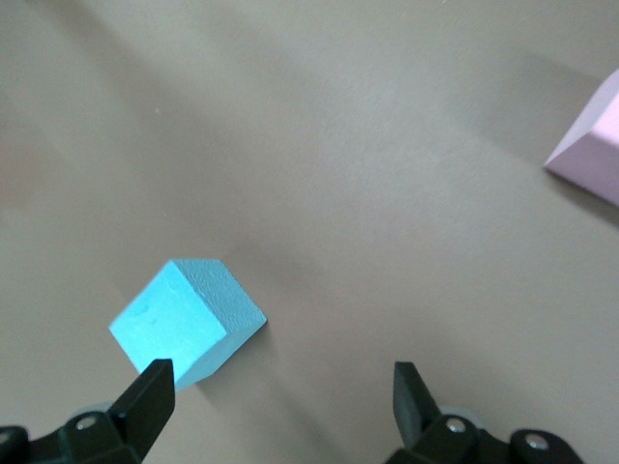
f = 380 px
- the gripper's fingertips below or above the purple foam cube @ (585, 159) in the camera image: below
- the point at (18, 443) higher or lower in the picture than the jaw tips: lower
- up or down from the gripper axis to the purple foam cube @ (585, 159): up
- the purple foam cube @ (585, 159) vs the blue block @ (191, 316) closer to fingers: the blue block
